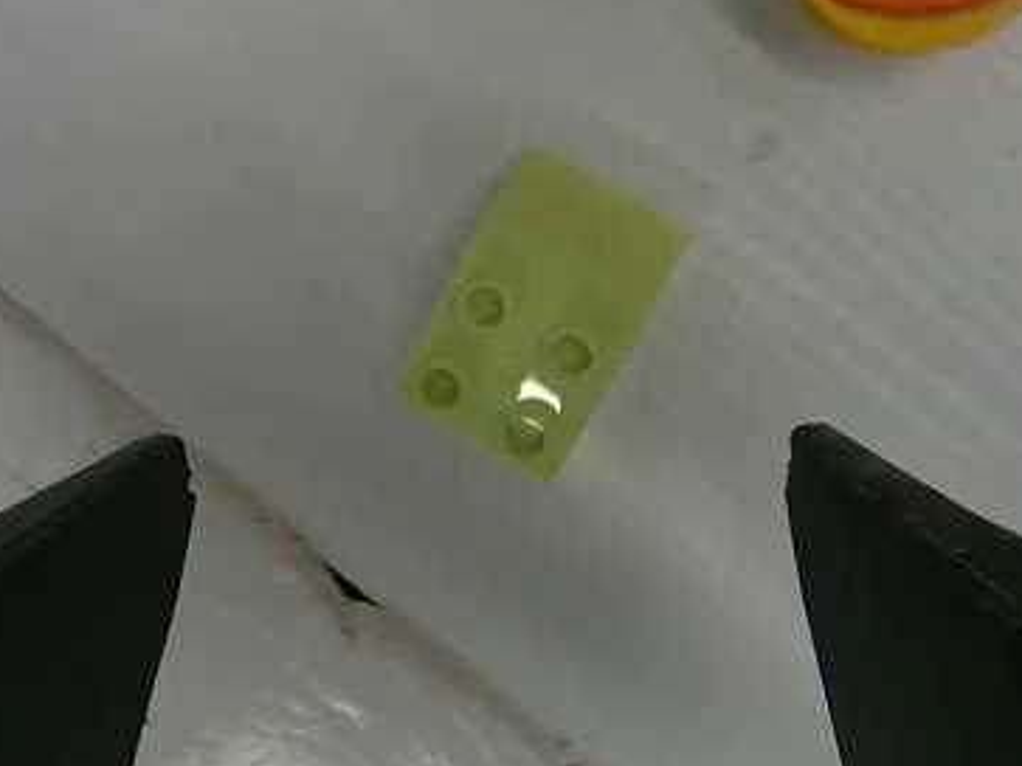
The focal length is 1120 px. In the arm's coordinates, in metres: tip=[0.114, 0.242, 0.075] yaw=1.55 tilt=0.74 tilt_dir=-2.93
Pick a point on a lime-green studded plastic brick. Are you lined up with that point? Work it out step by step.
Lime-green studded plastic brick: pixel (541, 314)
Where the gripper would land if lowered straight down: (544, 388)
Gap right in the image ≈ 0.000 m
Gap up in the image ≈ 0.012 m
Image right, in the arm's axes = (cos(yaw), sin(yaw)) = (cos(1.55), sin(1.55)) = (0.021, 1.000)
Image up, in the arm's axes = (-sin(yaw), cos(yaw)) = (-1.000, 0.021)
Move = gap right × image right + gap up × image up = 0.000 × (0.021, 1.000) + 0.012 × (-1.000, 0.021) = (-0.012, 0.000) m
Goal = tip + move = (0.114, 0.242) + (-0.012, 0.000) = (0.102, 0.242) m
Length of the move = √((-0.012)² + 0.000²) = 0.012 m
Lined up (within 0.02 m)? 0.012 < 0.02, so yes
